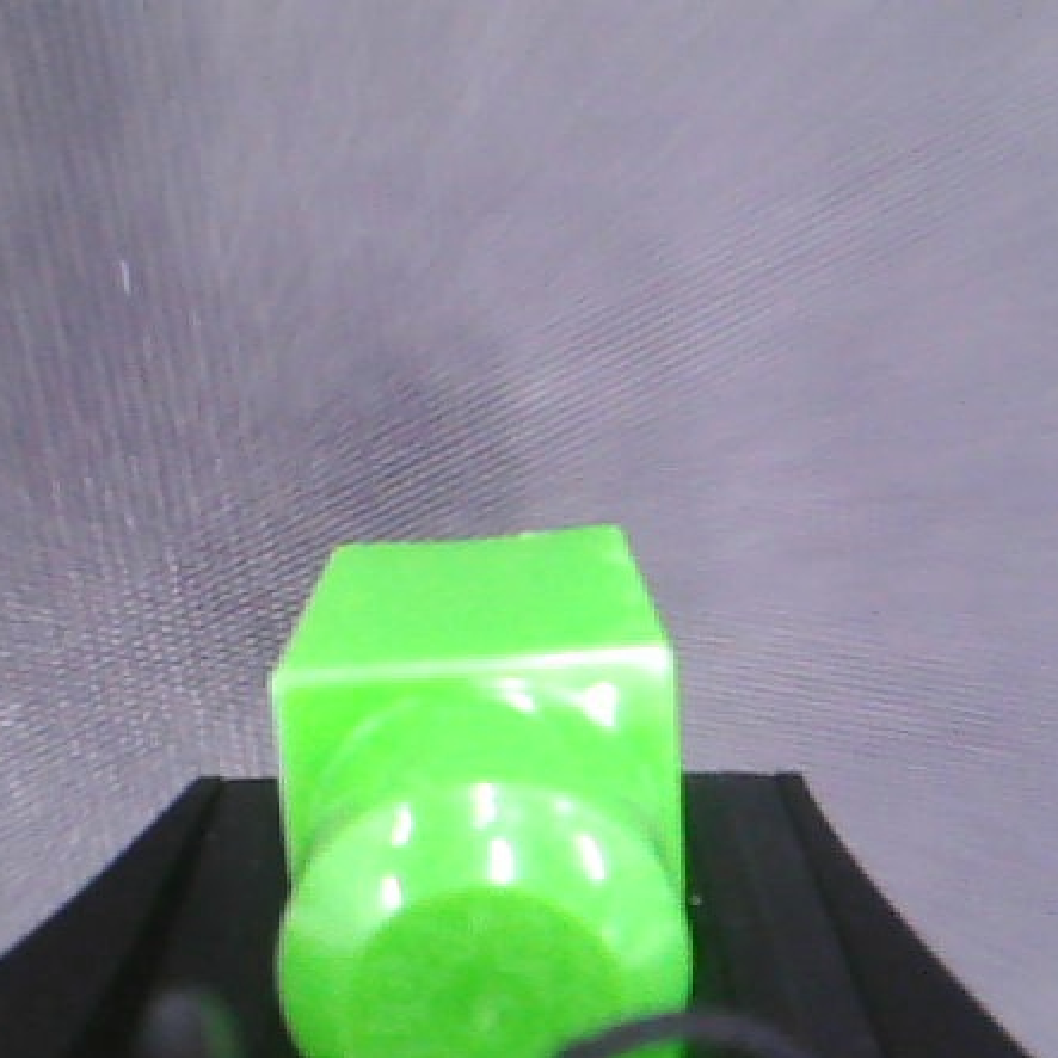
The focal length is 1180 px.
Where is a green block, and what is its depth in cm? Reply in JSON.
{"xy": [476, 691], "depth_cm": 8.8}
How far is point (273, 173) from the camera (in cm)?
18.1
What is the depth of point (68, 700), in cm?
19.2
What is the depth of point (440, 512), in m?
0.189
